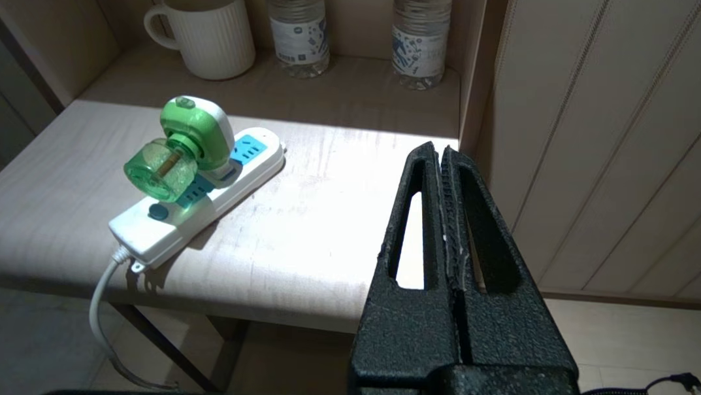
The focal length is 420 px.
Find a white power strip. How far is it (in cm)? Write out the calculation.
Position in the image: (155, 228)
Opposite edges: (127, 248), (280, 143)
Span in the image = √((280 − 127)² + (248 − 143)²) = 186 px
True span ≈ 16.8 cm
Distance = focal length × true span / span in the image = 420 × 16.8 / 186 = 37.9 cm
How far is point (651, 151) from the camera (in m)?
0.70
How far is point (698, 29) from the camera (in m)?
0.51
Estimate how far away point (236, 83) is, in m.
0.58
